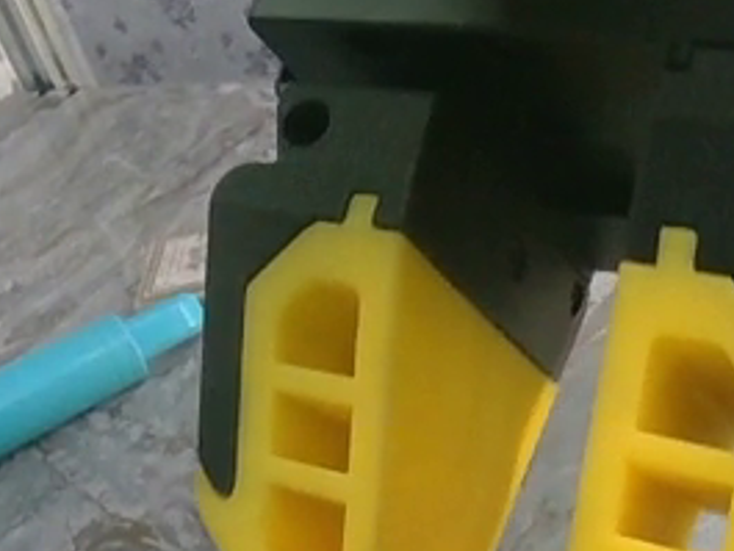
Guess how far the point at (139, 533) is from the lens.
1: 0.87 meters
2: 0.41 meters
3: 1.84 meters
2
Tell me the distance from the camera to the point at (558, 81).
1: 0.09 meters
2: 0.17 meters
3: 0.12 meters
3
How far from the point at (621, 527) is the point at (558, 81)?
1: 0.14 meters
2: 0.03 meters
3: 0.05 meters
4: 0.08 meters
3
